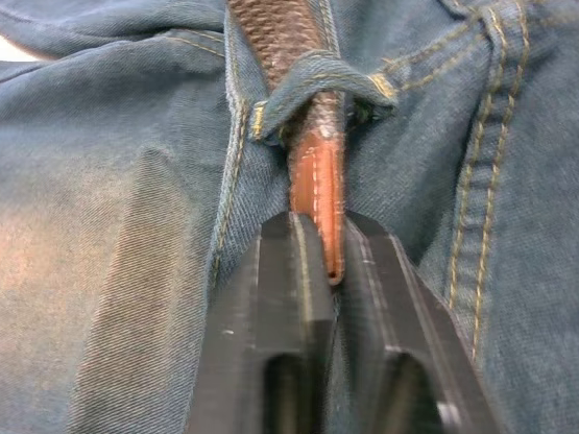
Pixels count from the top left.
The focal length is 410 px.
Input: How much distance separates the camera from the belt @ (268, 7)? [millimeters]
Output: around 112 mm
Input: Estimate the distance between the camera and pixel (261, 187). [millimeters]
Output: around 102 mm
Input: Pixel (83, 356): less than 60 mm from camera? (Y/N)
Output: N
Input: What's the range from the camera to pixel (243, 347)? [millimeters]
Output: around 58 mm
